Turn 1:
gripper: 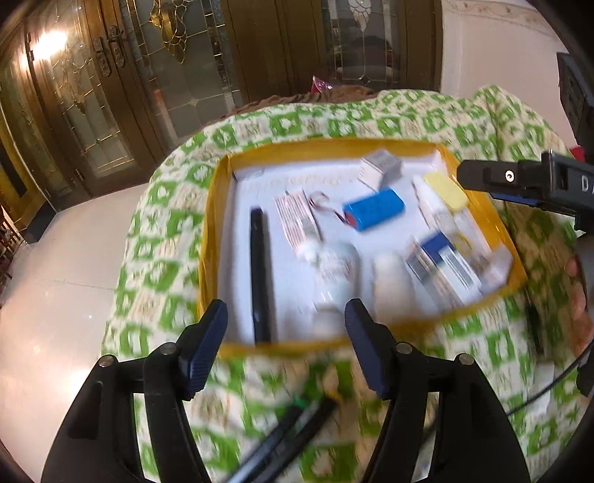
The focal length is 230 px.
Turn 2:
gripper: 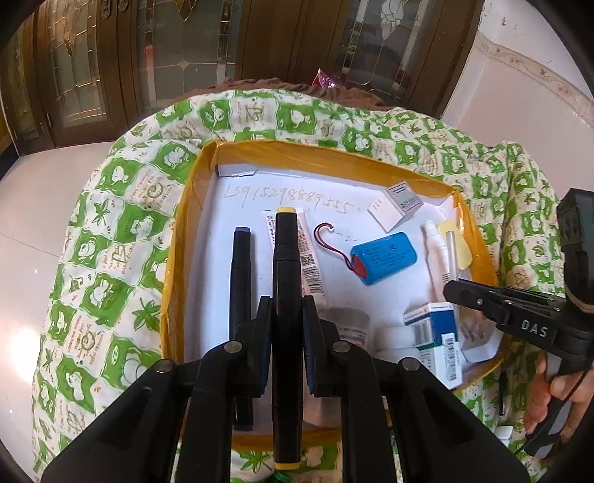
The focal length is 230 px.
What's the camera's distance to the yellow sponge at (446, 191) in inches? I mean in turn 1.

9.0

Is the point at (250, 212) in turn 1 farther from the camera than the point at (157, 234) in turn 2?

yep

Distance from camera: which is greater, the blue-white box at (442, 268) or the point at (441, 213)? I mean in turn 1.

point at (441, 213)

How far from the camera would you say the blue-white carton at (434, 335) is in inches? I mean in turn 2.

5.4

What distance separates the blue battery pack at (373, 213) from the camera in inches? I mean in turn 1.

8.7

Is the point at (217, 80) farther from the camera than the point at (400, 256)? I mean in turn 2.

yep

